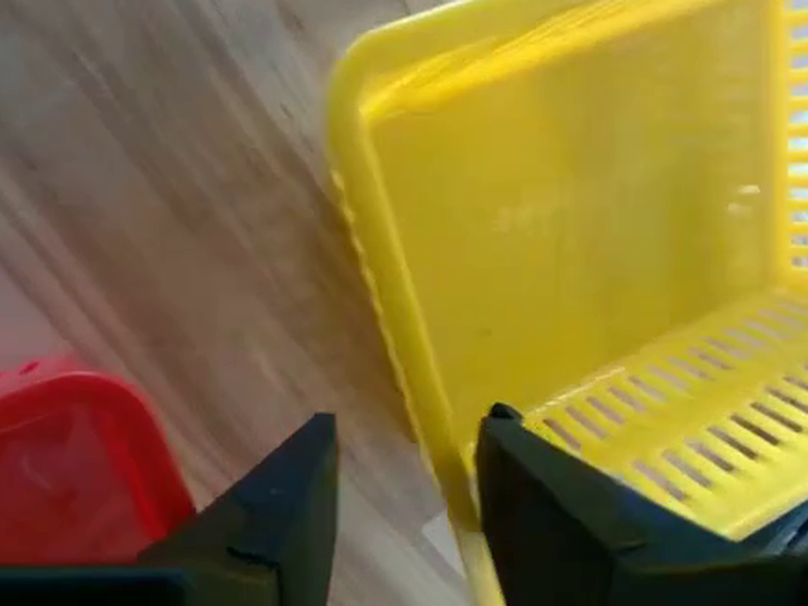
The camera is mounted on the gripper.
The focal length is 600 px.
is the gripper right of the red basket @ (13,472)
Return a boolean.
true
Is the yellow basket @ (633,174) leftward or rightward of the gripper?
That's right.
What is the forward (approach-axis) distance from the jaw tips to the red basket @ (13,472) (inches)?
I'd say 0.4 inches.
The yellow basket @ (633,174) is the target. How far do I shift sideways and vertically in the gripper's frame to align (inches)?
Move the gripper 2.6 inches right and 1.5 inches up.
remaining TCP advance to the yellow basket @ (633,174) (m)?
Around 0.073 meters forward.
